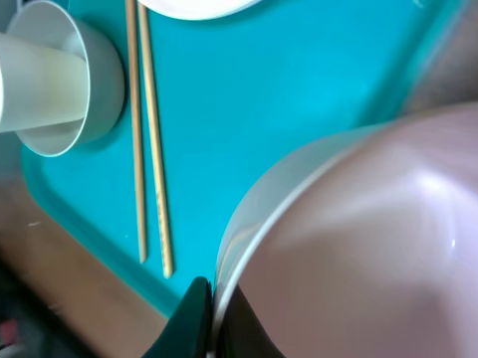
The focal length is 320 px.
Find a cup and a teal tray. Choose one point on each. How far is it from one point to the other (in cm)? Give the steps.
Cup: pixel (20, 81), depth ≈ 21.5 cm
Teal tray: pixel (283, 74), depth ≈ 20.5 cm
Offset across the image ≈ 17.4 cm
Depth offset = 21.5 − 20.5 = 1.0 cm
Distance = √(offset across the image² + depth offset²) = √(17.4² + 1.0²) = 17.4 cm
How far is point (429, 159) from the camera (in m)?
0.14
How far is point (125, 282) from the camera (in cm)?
32.0
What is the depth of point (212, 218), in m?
0.25
